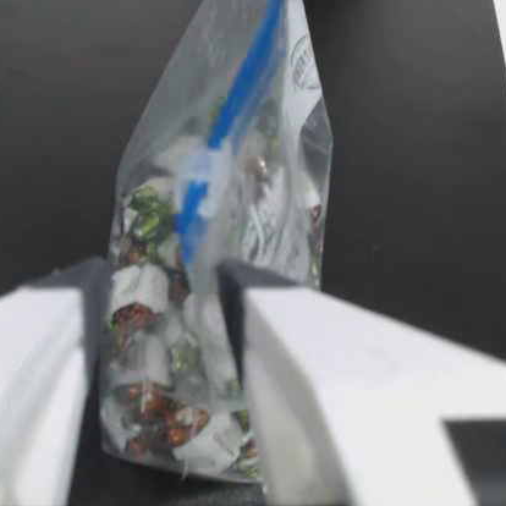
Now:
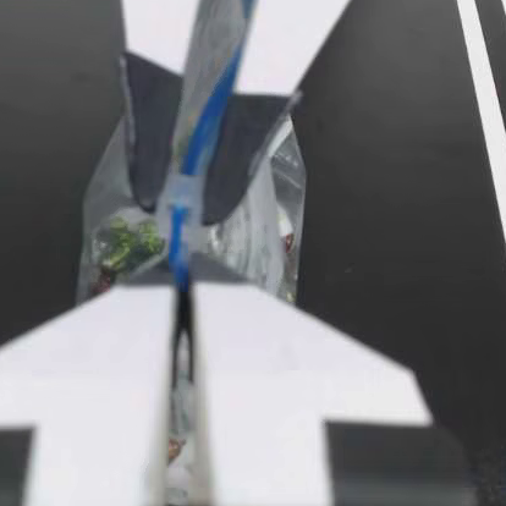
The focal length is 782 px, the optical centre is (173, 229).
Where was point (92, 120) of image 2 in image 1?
[116, 93]
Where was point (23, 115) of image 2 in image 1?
[47, 88]
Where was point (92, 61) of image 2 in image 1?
[115, 33]
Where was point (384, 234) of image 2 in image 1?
[412, 209]
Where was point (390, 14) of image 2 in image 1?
out of view
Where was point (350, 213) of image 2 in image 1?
[377, 188]
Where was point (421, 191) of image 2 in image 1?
[449, 166]
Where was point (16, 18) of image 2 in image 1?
out of view
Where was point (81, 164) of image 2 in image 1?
[106, 137]
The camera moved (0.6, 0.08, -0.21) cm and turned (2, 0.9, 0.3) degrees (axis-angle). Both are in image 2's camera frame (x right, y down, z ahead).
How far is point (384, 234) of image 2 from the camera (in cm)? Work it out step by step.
Same point in image 1: (412, 209)
Lens distortion: small
Without the rotation = (412, 209) rotated by (-2, -0.9, -0.3) degrees = (399, 235)
Shift in x = 399 − 384 = 15 px
Pixels from centre = 399 − 173 = 226 px
Depth = (focal length × move right − pixels from centre × move ahead) / shift = (782 × 0.6 − 226 × (-0.21)) / 15 = (469.2 − (-47.46)) / 15 = 516.66 / 15 = 34.4 cm
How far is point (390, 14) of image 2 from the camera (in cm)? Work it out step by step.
Same point in image 1: out of view, so can't triangulate
Estimated depth ≈ 46.7 cm
